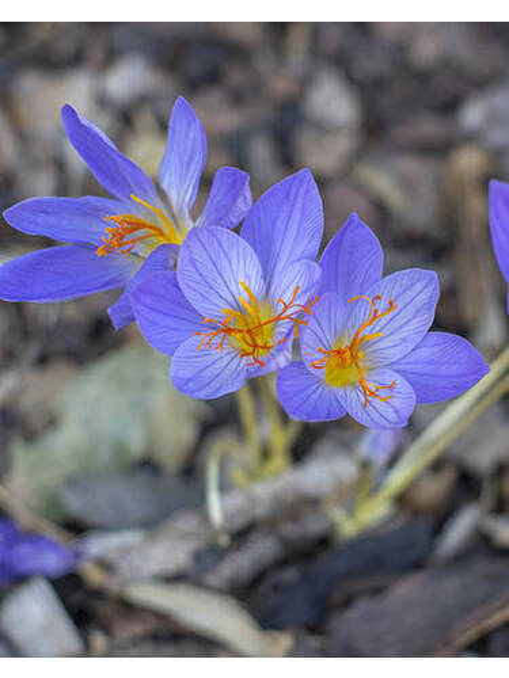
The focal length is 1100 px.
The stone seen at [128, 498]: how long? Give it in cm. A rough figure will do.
5 centimetres

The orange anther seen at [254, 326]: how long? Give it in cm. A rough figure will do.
3 centimetres

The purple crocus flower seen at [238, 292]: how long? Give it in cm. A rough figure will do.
6 centimetres

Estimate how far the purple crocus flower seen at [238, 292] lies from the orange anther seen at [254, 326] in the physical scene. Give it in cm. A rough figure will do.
1 centimetre

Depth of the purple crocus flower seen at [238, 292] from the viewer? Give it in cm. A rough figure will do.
26 centimetres

